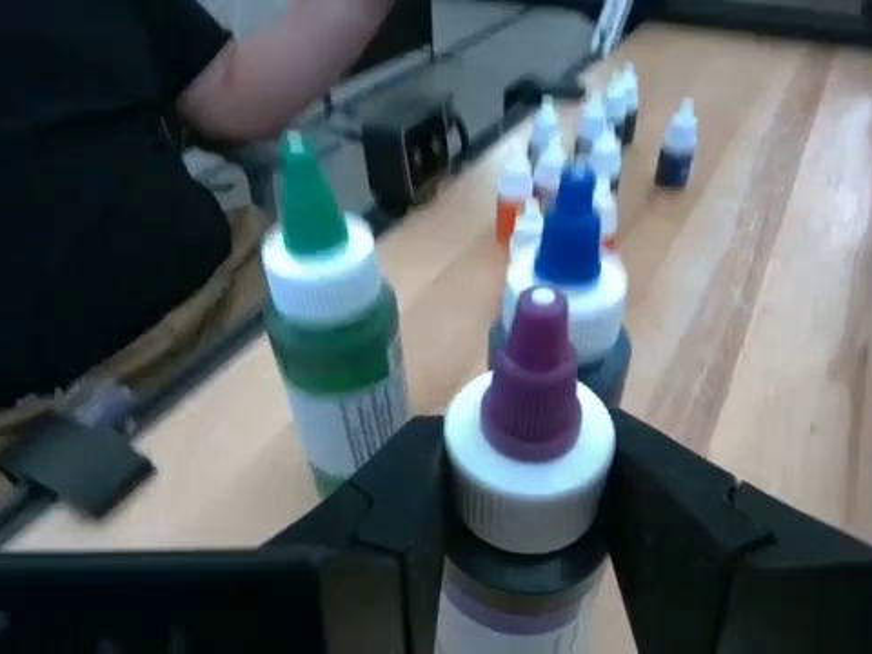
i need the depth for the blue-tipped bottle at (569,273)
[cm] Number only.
12.6
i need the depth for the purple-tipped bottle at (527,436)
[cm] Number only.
8.3
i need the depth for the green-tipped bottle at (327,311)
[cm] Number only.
14.1
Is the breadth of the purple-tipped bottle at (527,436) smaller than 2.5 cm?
Yes
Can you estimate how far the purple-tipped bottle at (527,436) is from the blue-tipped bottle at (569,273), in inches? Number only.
2.1
